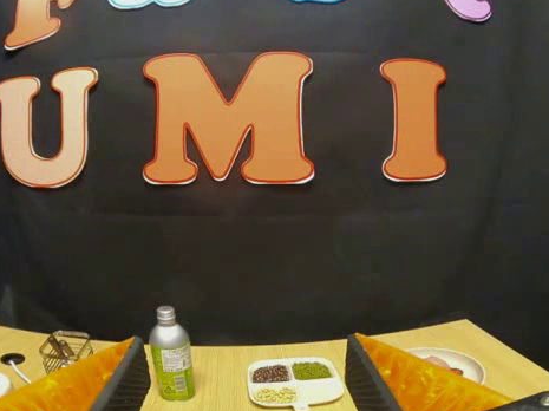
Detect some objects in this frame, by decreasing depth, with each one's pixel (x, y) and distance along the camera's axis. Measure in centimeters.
- orange letter sign: [414, 156]; 78.6 cm
- orange letter sign: [267, 103]; 78.3 cm
- green bottle: [169, 341]; 52.0 cm

